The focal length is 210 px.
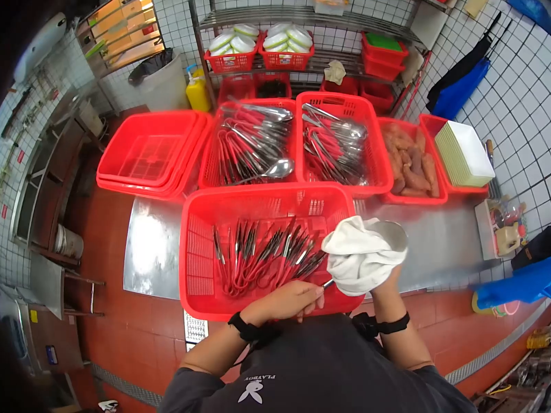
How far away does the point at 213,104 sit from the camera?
6.243 feet

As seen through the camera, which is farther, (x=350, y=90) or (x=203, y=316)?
(x=350, y=90)

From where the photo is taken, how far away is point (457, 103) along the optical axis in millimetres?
913

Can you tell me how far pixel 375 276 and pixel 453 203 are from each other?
0.815 meters

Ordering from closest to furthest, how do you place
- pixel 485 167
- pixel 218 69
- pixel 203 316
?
pixel 203 316 < pixel 485 167 < pixel 218 69

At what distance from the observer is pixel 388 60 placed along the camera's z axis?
1.353 metres

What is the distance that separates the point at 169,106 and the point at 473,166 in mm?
2598

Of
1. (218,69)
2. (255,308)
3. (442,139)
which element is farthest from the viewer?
(218,69)

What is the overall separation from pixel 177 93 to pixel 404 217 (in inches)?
87.96

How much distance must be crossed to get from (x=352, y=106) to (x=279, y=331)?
88.1 centimetres

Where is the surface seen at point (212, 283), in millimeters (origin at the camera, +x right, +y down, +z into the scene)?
(-215, 249, 645)

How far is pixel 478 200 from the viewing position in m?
0.689

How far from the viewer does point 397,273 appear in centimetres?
29.2

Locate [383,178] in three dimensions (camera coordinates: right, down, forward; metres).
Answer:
(0.370, -0.099, 0.658)

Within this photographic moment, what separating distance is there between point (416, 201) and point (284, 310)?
0.617 metres

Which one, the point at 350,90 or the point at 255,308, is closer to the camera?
the point at 255,308

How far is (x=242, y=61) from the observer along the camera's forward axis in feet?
4.484

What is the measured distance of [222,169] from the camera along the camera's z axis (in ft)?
2.565

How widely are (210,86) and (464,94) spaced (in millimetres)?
2128

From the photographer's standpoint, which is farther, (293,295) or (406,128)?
(406,128)

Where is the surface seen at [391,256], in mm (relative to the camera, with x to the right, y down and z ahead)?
(179, 78, 288)

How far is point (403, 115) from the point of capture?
1.704 m

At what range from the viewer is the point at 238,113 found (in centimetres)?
71.3
